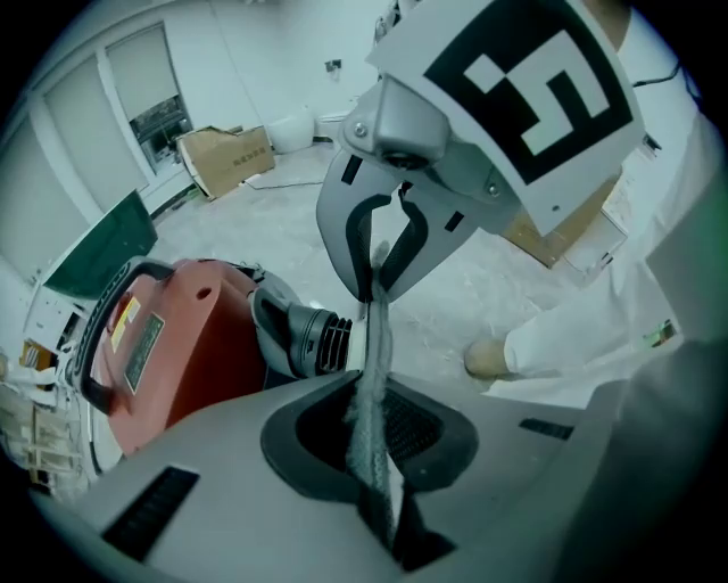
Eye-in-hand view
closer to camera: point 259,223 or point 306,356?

point 306,356

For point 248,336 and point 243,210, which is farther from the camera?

point 243,210

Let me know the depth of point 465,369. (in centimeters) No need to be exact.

45

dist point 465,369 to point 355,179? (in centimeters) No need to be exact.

57

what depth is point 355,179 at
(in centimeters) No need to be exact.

10

